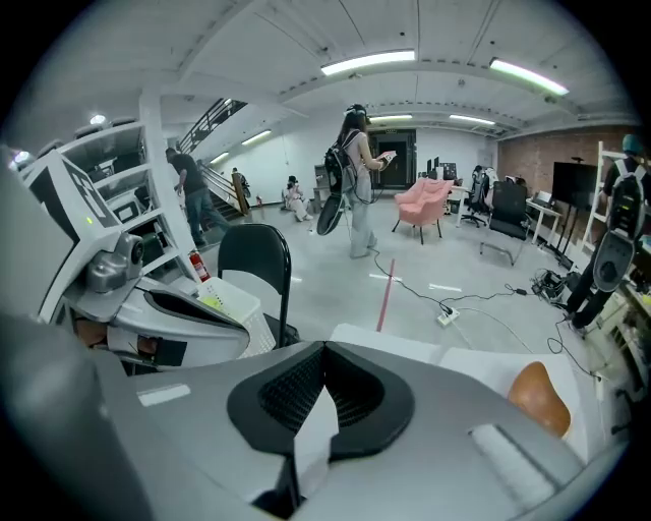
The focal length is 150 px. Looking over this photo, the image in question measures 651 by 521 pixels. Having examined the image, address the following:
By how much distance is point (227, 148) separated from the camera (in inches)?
160.61

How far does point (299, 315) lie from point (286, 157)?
15.316ft

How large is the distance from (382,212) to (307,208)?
184.4 cm

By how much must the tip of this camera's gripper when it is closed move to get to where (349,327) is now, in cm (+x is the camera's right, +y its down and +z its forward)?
(9.0, 16.1, 40.5)

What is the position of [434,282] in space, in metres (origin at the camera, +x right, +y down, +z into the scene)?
(1.008, 0.152, 1.243)

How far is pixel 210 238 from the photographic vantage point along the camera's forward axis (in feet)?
8.41

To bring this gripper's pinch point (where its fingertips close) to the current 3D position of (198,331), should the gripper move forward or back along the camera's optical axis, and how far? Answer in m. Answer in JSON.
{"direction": "back", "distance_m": 0.025}

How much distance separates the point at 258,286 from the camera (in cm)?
152.8

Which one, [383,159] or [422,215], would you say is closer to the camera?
[383,159]

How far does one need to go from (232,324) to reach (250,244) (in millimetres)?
439

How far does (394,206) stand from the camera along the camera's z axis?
3.99 meters

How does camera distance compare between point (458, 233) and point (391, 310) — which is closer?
point (391, 310)

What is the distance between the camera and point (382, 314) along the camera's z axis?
1.05 metres

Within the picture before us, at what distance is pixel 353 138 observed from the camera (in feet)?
3.63

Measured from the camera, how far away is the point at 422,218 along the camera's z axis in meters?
1.77

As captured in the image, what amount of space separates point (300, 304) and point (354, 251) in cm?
89.5

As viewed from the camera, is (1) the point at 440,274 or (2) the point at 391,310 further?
(1) the point at 440,274

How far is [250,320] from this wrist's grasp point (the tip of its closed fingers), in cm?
34.1

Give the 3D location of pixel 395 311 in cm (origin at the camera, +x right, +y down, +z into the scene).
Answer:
(51.1, 33.9, 105.0)

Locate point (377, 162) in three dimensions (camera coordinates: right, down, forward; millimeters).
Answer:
(486, -964, 1232)

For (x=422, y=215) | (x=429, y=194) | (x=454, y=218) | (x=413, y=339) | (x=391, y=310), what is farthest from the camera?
(x=454, y=218)

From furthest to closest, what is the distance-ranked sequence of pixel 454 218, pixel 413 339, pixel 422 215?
pixel 454 218, pixel 422 215, pixel 413 339

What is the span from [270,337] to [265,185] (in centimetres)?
547.2

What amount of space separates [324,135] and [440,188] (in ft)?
10.33

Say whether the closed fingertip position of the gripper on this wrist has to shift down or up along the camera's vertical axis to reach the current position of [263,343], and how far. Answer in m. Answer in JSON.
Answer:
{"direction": "down", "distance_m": 0.195}

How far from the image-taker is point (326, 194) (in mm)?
4007

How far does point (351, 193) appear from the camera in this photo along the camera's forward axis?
1.38m
